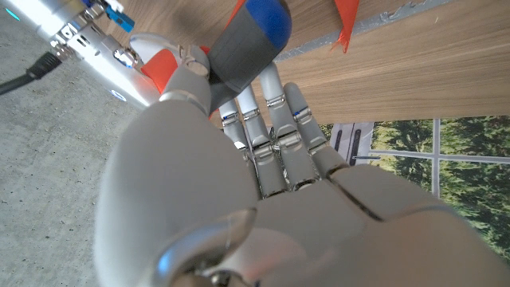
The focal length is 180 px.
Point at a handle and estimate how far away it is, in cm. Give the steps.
Position in the image: (242, 48)
Edges: (220, 36), (264, 67)
Size in the image = √((264 − 220)² + (67 − 36)²) = 54 px
True size ≈ 3.3 cm
Depth = focal length × true size / size in the image = 180 × 3.3 / 54 = 11.0 cm
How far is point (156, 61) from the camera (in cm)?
23.5
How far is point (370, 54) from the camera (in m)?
0.312
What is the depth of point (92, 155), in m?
0.683
